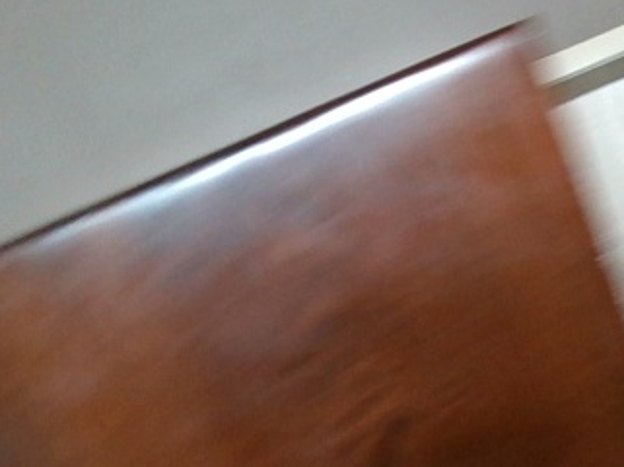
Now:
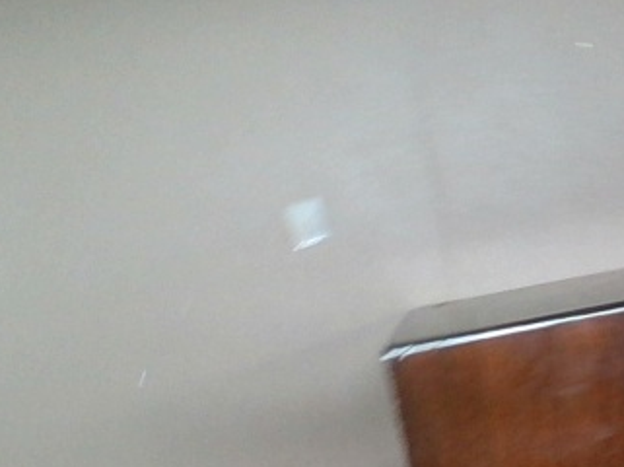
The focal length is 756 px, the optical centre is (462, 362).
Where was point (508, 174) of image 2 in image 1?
[156, 69]
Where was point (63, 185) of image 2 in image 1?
out of view
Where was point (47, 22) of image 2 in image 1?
out of view
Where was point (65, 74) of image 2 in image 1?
out of view
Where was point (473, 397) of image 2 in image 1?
out of view
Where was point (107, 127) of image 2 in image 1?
out of view
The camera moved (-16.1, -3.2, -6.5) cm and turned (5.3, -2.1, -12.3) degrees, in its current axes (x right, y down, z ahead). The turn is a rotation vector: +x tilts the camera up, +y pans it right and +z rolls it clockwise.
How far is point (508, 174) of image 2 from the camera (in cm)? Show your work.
Same point in image 1: (156, 69)
Lens distortion: small
Without the rotation = (156, 69) rotated by (-5.3, 2.1, 12.3) degrees = (256, 97)
Disparity in x = 256 − 508 = -252 px
Pixels from centre = 256 − 462 = -206 px
Depth = (focal length × move right − pixels from centre × move ahead) ÷ disparity = (756 × (-16.1) − (-206) × (-6.5)) ÷ (-252) = (-12171.6 − 1339) ÷ (-252) = -13510.6 ÷ (-252) = 53.6 cm
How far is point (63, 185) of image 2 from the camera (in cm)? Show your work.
Same point in image 1: out of view, so can't triangulate
Depth by eye ≈ 52.7 cm
